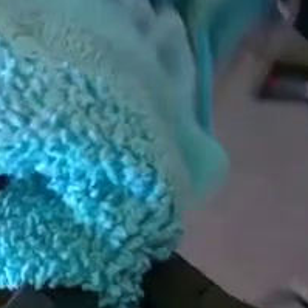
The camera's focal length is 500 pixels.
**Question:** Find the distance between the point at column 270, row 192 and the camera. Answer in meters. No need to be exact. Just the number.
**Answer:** 1.25

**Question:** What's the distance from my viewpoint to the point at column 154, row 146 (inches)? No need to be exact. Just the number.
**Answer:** 3

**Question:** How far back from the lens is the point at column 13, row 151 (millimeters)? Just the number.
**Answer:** 82

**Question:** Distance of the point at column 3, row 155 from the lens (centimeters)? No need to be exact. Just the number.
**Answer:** 8

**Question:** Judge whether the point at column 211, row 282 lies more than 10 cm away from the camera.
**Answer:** nope

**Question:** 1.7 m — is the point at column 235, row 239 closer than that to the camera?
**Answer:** yep

